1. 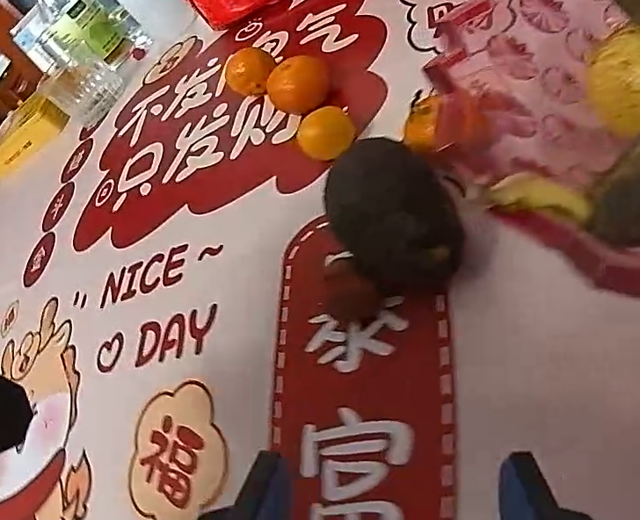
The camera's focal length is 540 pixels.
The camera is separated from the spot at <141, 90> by 59.0 cm.
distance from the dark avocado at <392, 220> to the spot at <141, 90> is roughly 47.4 cm
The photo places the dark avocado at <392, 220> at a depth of 22.9 cm.
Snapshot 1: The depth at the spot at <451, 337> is 23.5 cm.
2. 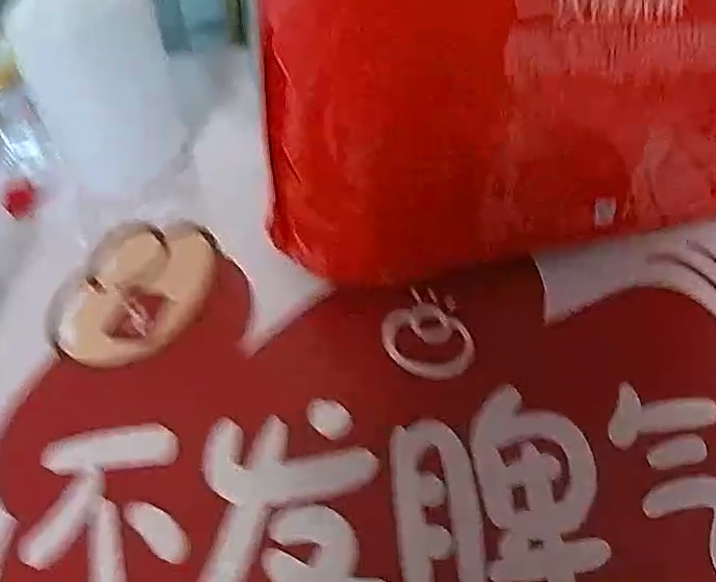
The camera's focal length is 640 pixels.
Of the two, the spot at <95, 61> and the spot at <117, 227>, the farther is the spot at <117, 227>.
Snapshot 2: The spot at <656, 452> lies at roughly 21.2 cm from the camera.
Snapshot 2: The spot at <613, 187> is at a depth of 22.5 cm.
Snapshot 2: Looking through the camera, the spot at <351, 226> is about 22.4 cm away.
